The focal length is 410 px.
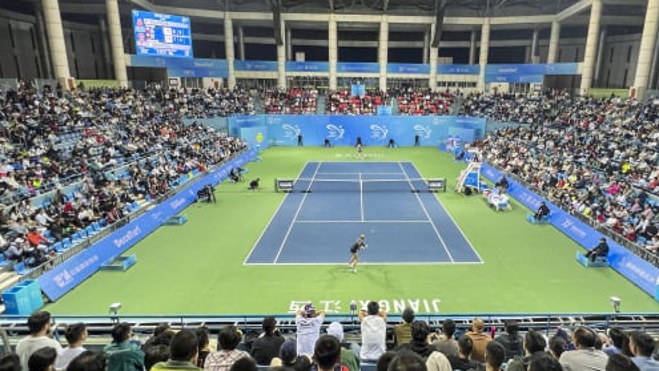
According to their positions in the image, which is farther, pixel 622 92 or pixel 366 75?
pixel 366 75

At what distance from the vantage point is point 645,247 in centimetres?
1398

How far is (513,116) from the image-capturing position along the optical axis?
129 feet

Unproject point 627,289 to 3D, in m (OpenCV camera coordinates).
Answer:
(9.83, 3.41, 13.14)

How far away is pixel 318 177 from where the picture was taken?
30.1 m

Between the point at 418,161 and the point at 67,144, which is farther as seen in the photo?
the point at 418,161

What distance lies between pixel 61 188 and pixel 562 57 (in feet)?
193

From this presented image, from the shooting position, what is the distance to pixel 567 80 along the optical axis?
50811 mm

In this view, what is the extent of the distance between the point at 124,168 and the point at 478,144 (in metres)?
28.6

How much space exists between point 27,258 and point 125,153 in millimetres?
12803

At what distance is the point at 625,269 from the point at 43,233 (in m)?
21.0

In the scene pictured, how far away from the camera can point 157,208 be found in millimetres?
20226

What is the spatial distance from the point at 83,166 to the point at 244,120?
21932mm

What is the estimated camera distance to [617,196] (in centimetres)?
1870

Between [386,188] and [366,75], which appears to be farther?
[366,75]

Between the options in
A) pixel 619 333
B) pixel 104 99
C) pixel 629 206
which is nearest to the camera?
pixel 619 333

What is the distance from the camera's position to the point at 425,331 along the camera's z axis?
579 cm

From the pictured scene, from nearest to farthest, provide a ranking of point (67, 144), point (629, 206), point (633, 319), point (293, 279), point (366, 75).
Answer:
point (633, 319), point (293, 279), point (629, 206), point (67, 144), point (366, 75)

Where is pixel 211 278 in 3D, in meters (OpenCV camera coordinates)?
(-4.09, 3.21, 14.49)

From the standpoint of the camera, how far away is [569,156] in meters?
25.7

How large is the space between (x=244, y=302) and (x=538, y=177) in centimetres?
1926

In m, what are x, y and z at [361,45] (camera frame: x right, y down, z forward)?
(4.71, -20.39, 58.32)

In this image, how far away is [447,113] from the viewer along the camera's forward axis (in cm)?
4615
